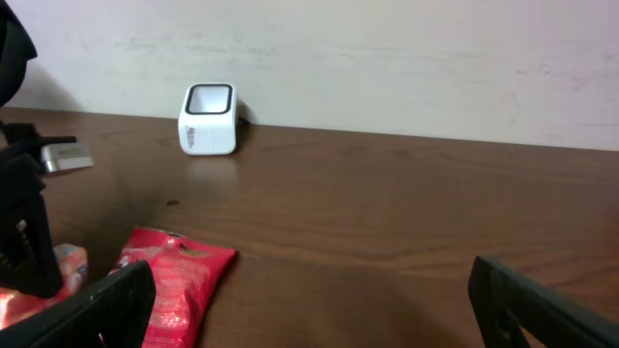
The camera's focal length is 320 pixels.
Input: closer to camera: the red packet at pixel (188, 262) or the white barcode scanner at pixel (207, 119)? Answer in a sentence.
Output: The red packet at pixel (188, 262) and the white barcode scanner at pixel (207, 119) differ in depth, and the closer of them is the red packet.
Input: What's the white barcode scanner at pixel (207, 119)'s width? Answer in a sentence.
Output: To grasp the white barcode scanner at pixel (207, 119), the gripper must open about 8.6 cm.
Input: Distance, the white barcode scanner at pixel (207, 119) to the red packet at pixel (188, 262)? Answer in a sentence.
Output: The white barcode scanner at pixel (207, 119) and the red packet at pixel (188, 262) sit about 26.6 cm from each other.
